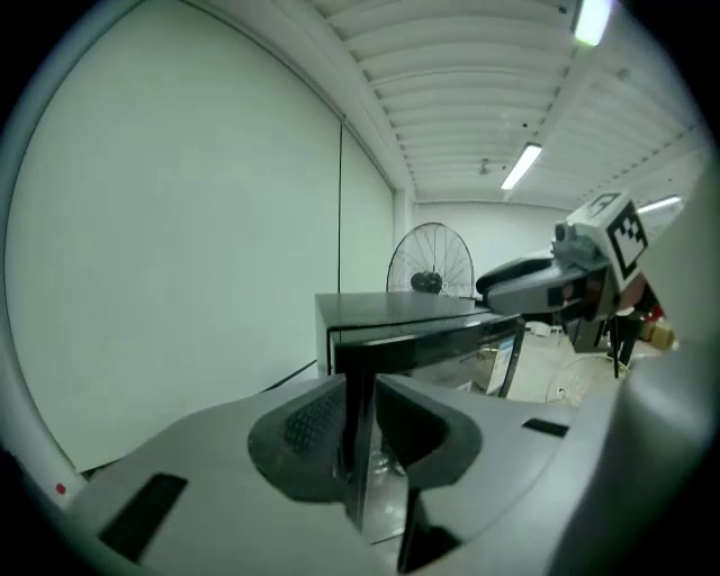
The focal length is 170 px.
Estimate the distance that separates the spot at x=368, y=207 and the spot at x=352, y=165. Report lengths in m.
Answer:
0.50
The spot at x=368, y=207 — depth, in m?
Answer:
1.84
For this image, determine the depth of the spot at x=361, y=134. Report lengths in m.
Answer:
1.46
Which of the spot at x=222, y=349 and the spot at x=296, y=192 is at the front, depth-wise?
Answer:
spot at x=222, y=349
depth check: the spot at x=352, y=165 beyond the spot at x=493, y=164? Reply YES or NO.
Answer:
NO
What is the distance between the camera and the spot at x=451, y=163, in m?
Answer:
2.11
